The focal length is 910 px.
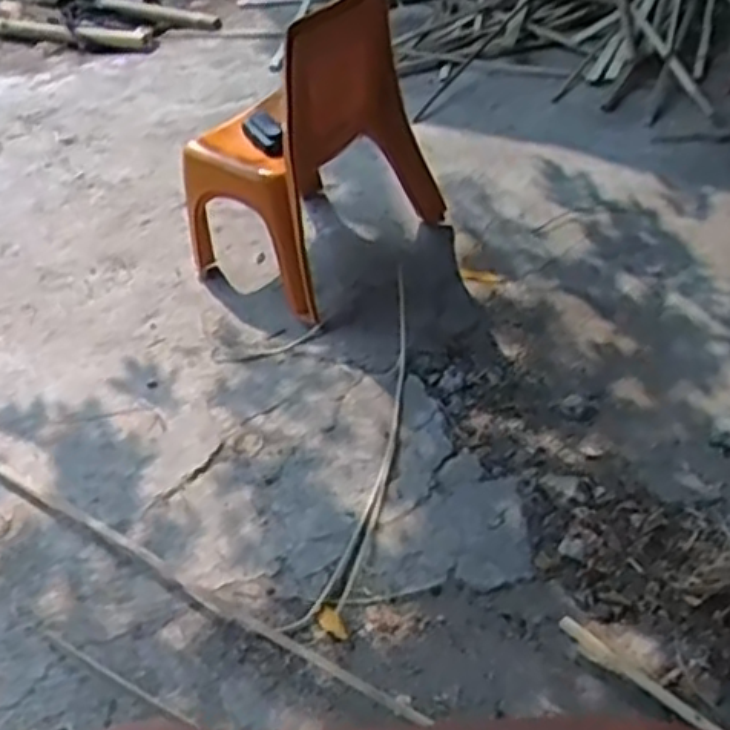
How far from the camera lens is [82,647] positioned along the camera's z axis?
3.365 feet

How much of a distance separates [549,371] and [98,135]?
4.687 feet

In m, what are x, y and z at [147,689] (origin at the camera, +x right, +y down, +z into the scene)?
(-0.234, 0.350, 0.973)

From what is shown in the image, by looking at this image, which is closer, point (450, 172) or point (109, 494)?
point (109, 494)

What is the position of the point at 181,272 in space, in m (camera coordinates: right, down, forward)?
(-0.338, -0.171, 1.690)

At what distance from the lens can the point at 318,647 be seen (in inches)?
39.91

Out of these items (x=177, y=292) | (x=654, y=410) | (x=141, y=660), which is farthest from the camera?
(x=177, y=292)

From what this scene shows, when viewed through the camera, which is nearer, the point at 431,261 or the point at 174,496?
the point at 174,496

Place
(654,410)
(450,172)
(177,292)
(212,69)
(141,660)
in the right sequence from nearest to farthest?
(141,660) < (654,410) < (177,292) < (450,172) < (212,69)

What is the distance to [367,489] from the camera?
119.0 cm

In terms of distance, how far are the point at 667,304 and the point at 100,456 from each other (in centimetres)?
99.6

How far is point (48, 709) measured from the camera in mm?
969

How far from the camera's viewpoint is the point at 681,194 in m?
2.029

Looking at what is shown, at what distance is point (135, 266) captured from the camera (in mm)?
1732

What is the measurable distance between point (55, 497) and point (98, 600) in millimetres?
198

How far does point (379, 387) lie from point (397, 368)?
47 mm

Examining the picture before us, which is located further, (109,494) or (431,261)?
(431,261)

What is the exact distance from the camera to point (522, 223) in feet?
5.869

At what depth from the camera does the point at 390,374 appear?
136.2 cm

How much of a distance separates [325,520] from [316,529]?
2.0 cm

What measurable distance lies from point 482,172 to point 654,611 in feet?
4.023

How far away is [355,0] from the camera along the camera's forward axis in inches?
57.02

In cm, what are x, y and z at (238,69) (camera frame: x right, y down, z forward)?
(-35.9, -83.8, 262.3)
